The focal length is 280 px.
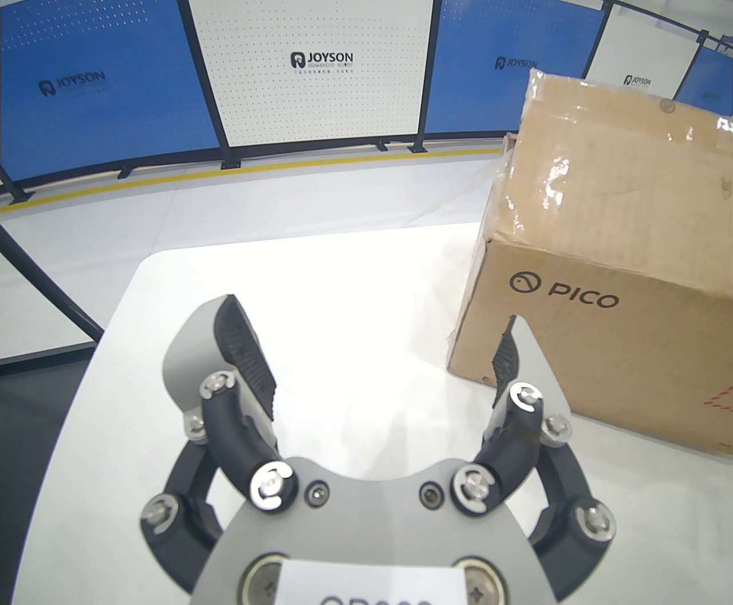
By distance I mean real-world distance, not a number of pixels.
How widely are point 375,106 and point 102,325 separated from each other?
2.100 meters

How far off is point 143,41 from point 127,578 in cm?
230.4

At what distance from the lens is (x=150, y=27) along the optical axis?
4.321 ft

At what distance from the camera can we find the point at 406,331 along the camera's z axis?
321mm

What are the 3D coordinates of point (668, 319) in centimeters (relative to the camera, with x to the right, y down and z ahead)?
(18.0, 1.1, 15.5)

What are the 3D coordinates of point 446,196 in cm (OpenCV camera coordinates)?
(47.3, -68.9, 177.3)

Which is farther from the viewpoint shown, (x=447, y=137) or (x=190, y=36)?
(x=447, y=137)

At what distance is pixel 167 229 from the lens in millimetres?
1429

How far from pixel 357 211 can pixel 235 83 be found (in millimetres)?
1152

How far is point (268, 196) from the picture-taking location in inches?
66.67

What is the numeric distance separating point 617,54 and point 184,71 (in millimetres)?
3366

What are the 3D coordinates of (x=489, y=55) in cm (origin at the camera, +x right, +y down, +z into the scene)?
(84.6, -181.8, 189.9)

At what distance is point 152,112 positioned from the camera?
5.258 ft

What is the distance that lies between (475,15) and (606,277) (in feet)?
8.276

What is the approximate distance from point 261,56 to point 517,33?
1.798 metres

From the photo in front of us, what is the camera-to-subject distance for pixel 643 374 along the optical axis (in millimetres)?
192

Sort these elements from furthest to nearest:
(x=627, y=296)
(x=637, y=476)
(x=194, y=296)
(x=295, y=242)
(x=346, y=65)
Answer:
(x=346, y=65)
(x=295, y=242)
(x=194, y=296)
(x=637, y=476)
(x=627, y=296)

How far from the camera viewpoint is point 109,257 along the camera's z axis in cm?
126.9

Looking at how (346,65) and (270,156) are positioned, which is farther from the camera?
(270,156)

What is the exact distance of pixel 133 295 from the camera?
1.119 feet

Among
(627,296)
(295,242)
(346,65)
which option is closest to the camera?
(627,296)

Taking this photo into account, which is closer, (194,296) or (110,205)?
(194,296)

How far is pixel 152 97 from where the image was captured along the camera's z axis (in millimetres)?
1552
